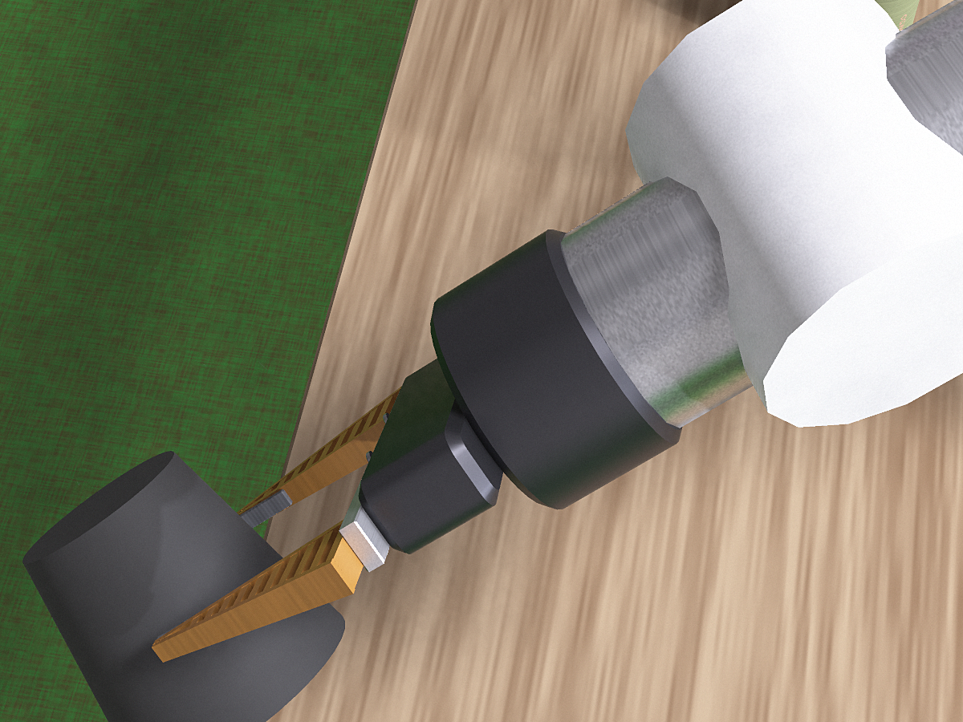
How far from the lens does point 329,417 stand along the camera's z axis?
2.473ft

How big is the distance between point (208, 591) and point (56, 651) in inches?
49.07

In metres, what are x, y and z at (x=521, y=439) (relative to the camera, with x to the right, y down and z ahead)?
(0.011, 0.022, 0.484)

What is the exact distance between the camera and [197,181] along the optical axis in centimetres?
202.3

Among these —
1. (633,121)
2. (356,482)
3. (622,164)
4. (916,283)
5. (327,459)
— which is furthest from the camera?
(622,164)

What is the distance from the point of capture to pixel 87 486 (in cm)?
180.2

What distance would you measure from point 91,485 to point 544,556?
1.171 m

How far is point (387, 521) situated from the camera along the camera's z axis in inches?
18.82

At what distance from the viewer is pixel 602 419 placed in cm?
48.1

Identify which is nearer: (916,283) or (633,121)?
(916,283)

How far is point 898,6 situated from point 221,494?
1.135 metres

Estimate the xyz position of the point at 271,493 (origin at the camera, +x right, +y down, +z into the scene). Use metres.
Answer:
(-0.071, 0.045, 0.584)

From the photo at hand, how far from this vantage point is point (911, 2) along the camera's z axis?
0.812 metres

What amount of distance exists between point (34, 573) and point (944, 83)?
0.304 meters

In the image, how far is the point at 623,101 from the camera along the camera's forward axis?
0.851 m

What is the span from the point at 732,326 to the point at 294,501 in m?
0.184

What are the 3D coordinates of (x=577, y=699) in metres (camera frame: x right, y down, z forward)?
(0.038, 0.134, 0.682)

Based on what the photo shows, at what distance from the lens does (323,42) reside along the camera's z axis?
84.27 inches

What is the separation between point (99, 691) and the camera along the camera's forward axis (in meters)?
0.533

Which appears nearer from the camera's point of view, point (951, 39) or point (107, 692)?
point (951, 39)

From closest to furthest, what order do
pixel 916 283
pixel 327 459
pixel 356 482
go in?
pixel 916 283, pixel 327 459, pixel 356 482

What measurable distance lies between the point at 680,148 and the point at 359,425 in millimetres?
169

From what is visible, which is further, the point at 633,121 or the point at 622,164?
the point at 622,164
